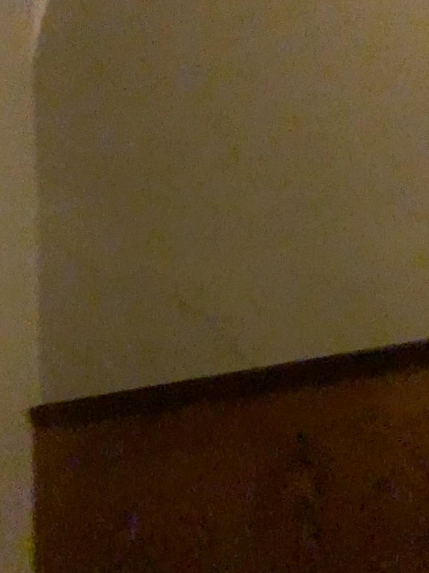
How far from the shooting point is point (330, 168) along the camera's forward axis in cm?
237

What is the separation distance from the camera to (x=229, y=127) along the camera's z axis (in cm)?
252

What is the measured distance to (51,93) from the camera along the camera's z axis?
2.76 m

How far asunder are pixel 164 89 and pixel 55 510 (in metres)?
1.34

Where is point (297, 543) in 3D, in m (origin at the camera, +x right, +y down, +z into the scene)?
(0.21, 0.65, 2.04)

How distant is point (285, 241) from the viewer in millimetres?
2345

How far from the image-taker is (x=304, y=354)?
226 cm

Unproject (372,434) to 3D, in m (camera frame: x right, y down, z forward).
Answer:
(0.41, 0.38, 2.07)

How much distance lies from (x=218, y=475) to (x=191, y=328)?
0.43 m

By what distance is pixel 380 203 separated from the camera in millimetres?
2295

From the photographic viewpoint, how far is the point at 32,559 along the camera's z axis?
222 centimetres

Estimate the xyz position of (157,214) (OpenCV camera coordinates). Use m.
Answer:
(-0.18, -0.22, 2.49)

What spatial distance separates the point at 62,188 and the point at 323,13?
3.29 feet

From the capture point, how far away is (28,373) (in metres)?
2.38

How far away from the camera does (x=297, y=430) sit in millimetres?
2139
